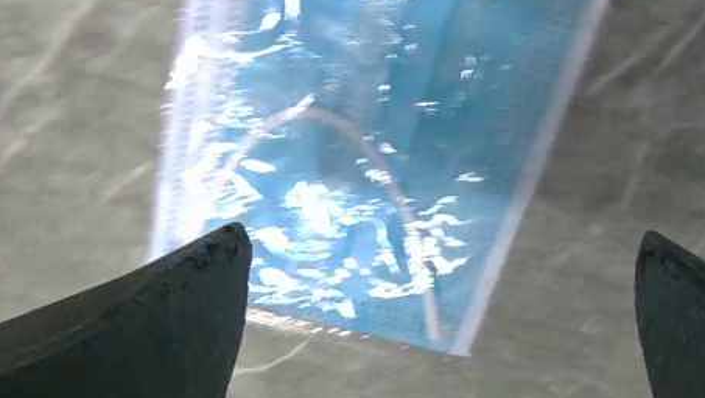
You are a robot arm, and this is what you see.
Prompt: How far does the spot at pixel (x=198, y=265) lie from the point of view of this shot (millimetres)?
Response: It's about 127mm away.

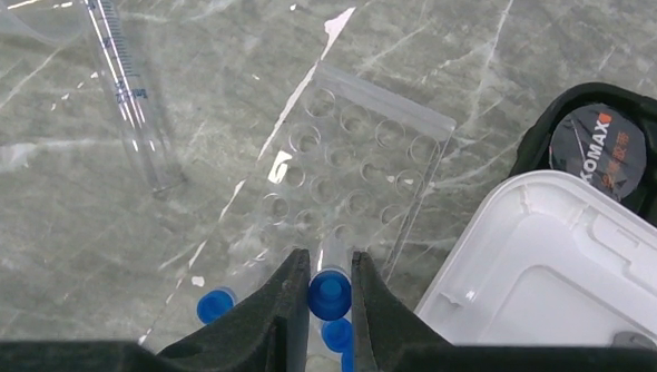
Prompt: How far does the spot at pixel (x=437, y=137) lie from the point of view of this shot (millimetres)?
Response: It's about 272mm away.

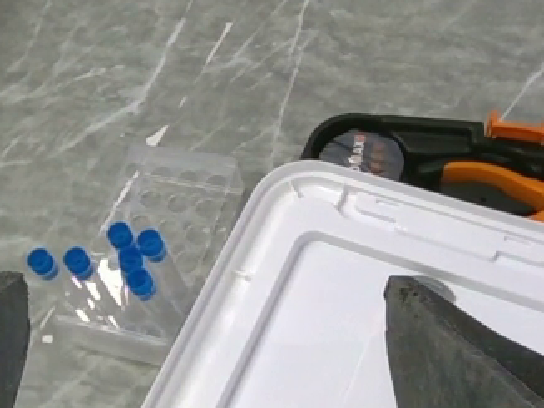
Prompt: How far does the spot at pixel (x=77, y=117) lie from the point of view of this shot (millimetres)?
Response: It's about 545mm away.

